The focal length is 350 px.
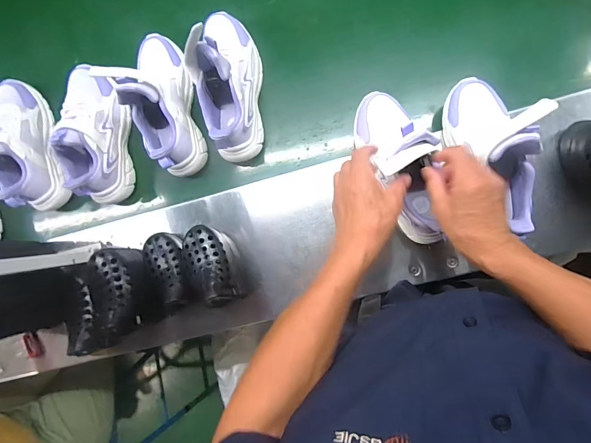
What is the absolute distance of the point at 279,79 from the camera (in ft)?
2.03

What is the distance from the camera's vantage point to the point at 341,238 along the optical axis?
39.8 centimetres

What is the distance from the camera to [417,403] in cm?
23.8

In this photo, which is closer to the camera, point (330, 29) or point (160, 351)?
point (330, 29)

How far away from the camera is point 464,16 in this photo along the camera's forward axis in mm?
568

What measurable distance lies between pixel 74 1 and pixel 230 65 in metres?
0.42

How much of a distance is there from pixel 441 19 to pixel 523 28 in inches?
5.30

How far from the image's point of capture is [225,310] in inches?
23.28

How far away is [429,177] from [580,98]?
0.33m

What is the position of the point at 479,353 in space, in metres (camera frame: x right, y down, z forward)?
(0.149, 0.106, 0.271)

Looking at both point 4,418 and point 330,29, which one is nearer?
point 330,29

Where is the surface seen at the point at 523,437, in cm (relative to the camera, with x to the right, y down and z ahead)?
(13.4, 12.7, 19.7)

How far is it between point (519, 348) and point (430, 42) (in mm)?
524

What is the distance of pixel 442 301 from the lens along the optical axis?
347mm

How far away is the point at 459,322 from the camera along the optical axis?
315mm

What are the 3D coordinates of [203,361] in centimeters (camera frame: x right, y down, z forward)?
(-35.8, 55.1, 138.2)

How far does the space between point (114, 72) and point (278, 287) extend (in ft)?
1.42

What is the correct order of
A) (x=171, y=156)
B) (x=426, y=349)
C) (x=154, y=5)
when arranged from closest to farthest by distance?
1. (x=426, y=349)
2. (x=171, y=156)
3. (x=154, y=5)

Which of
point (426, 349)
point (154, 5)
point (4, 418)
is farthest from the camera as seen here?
point (4, 418)

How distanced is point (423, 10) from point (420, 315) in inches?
20.62

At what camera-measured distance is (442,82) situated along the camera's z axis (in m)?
0.59

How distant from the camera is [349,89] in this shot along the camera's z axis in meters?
0.61
